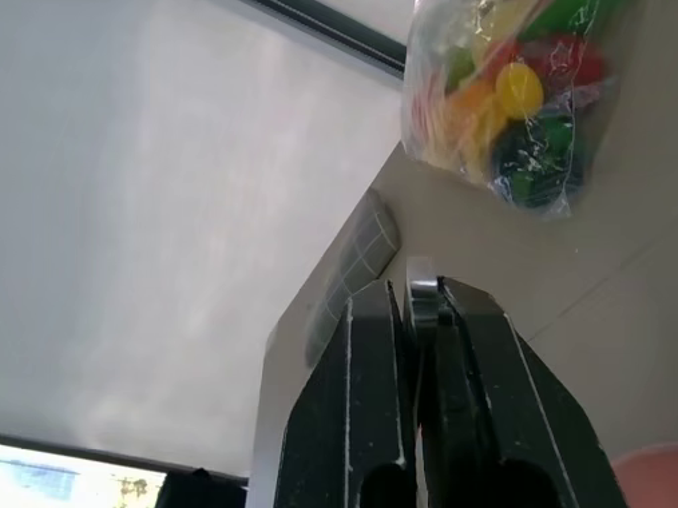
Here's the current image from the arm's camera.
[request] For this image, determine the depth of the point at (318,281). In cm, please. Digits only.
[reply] 80
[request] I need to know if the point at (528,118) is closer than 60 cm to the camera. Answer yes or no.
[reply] Yes.
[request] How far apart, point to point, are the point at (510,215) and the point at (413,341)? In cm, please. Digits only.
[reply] 35
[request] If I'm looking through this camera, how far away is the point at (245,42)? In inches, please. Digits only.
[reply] 32
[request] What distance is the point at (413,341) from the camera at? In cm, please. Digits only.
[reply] 7
